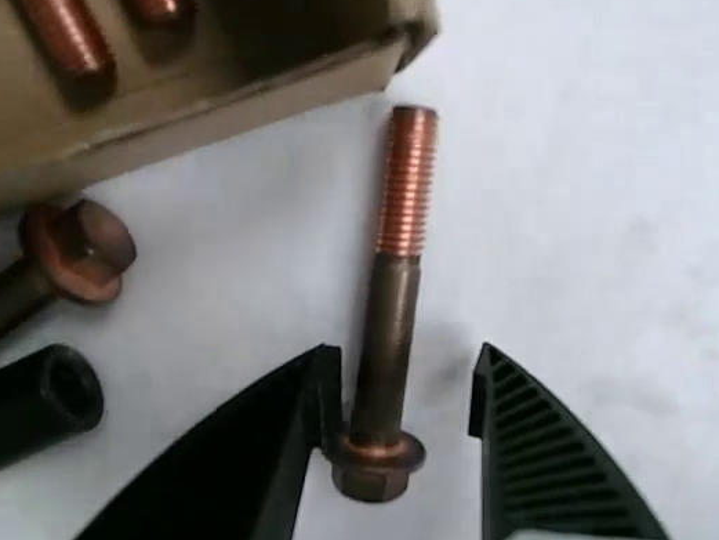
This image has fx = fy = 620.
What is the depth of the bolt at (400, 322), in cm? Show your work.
Real span: about 8.5 cm
Edge pixels: (367, 502), (438, 117)
Span in pixels = sqrt((438 - 367)^2 + (502 - 117)^2) = 391 px
Depth = focal length * real span / span in pixels = 620 * 8.5 / 391 = 13.5 cm
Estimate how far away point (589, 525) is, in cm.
8.2
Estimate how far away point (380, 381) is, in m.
0.139
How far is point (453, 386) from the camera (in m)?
0.142
